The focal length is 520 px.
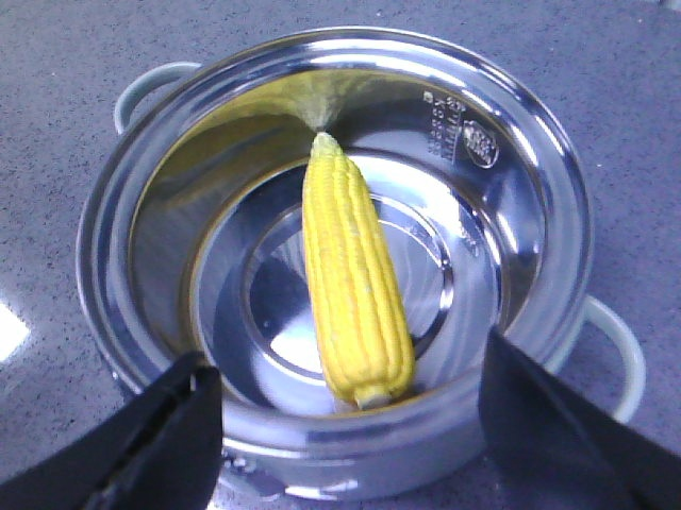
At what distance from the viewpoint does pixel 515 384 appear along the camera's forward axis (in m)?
0.095

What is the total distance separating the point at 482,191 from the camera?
302 millimetres

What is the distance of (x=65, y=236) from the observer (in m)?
0.417

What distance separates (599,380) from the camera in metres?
0.325

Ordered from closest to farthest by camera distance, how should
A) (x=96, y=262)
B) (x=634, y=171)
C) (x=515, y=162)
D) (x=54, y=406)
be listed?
(x=96, y=262) → (x=515, y=162) → (x=54, y=406) → (x=634, y=171)

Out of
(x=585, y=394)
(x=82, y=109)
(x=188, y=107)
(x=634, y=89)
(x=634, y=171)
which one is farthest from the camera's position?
(x=82, y=109)

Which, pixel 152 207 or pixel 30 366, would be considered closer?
pixel 152 207

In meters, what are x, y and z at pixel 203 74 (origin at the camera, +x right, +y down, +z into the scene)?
(-0.073, -0.092, 0.290)

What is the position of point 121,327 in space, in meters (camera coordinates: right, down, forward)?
(-0.094, 0.037, 0.231)

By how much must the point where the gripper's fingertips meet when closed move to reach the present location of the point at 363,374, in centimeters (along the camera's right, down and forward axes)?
(0.9, 2.9, 12.6)

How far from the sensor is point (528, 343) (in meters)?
0.206

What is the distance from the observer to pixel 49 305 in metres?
0.387

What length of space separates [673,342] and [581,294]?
17.1 cm

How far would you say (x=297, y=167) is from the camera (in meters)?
0.349

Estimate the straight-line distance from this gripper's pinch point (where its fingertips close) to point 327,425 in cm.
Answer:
9.2

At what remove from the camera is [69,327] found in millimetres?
377

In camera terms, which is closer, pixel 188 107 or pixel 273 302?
pixel 188 107

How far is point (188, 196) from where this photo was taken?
0.303 m

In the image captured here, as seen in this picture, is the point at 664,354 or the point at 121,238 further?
the point at 664,354

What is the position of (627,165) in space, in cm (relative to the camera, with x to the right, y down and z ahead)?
(21.9, -5.8, 39.9)

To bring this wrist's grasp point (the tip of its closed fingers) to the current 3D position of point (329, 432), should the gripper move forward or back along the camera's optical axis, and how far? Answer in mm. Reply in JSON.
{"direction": "forward", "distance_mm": 81}

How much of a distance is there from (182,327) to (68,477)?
0.227 meters

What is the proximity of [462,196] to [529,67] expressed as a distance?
0.680ft

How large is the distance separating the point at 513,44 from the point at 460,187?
228 mm

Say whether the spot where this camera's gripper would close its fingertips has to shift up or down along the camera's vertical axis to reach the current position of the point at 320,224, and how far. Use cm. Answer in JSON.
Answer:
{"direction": "up", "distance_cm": 4.2}

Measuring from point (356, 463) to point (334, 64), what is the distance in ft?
0.688

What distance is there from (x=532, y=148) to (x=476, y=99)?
42 mm
